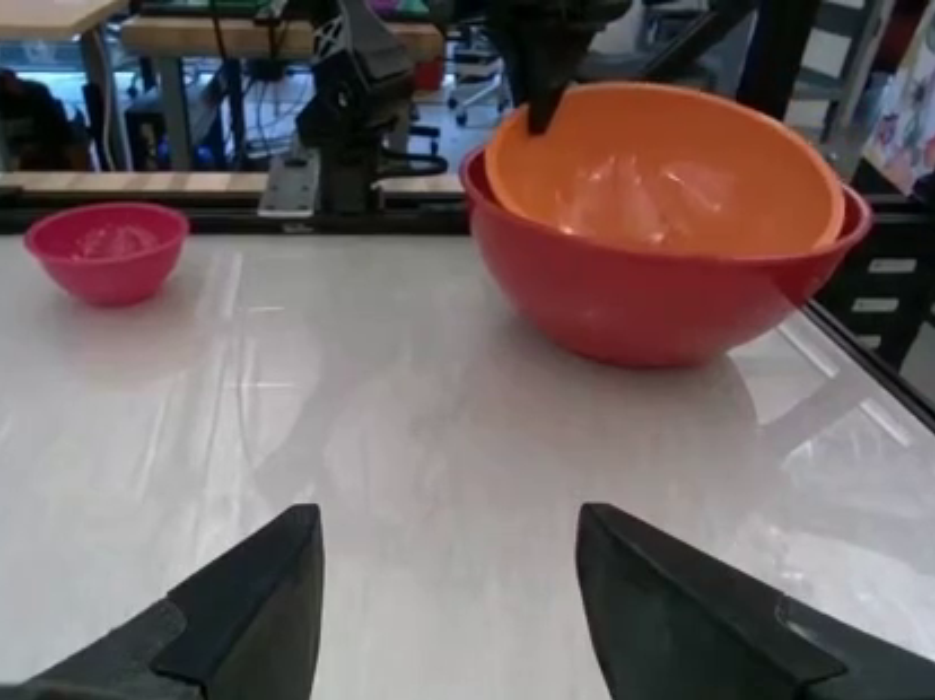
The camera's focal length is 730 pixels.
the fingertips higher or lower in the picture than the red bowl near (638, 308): lower
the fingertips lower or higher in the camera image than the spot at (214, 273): lower
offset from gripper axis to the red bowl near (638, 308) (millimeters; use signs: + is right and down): (+134, +29)
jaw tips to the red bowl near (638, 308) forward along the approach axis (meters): 0.32
